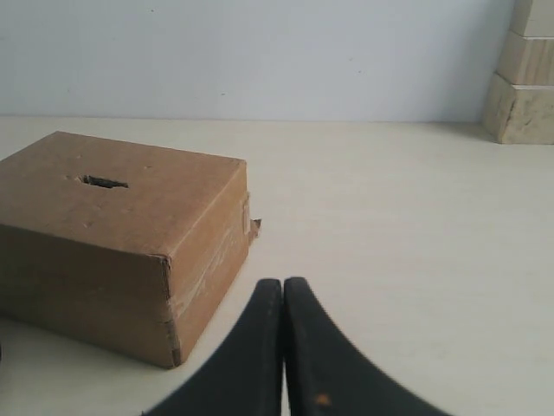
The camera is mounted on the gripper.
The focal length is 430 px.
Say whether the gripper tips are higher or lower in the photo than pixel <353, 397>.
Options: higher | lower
higher
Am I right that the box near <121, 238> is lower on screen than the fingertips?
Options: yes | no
no
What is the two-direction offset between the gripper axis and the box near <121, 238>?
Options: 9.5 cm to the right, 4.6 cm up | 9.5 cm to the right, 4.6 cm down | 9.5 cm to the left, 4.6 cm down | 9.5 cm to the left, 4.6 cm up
9.5 cm to the left, 4.6 cm down
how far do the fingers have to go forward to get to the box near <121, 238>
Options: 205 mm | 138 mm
138 mm
